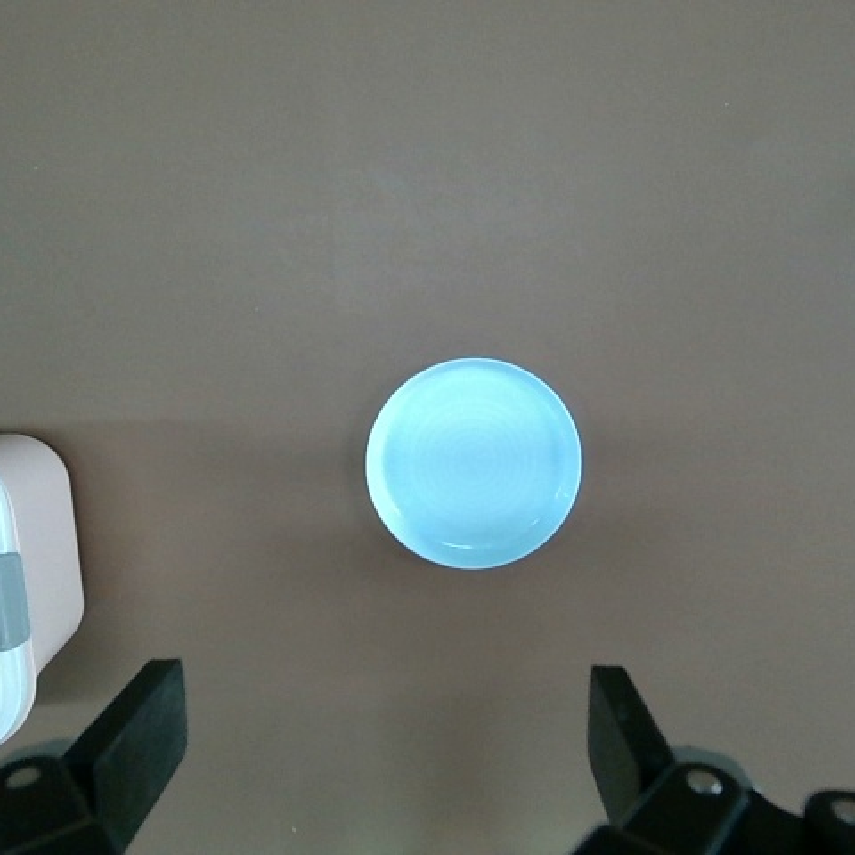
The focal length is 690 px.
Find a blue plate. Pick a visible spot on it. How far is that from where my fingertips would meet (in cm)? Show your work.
Where the fingertips would meet: pixel (393, 681), depth ≈ 16.4 cm
Blue plate: pixel (476, 444), depth ≈ 60.1 cm
Forward = object depth - fingertip depth = 60.1 - 16.4 = 43.7 cm
Right of the fingertips ≈ 4.3 cm
Down from the fingertips ≈ -4.7 cm
Total distance = √(forward² + right² + down²) = √(43.7² + 4.3² + (-4.7)²) = 44.2 cm
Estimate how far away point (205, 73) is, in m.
0.56
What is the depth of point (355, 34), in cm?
55.9
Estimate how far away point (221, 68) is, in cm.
56.1
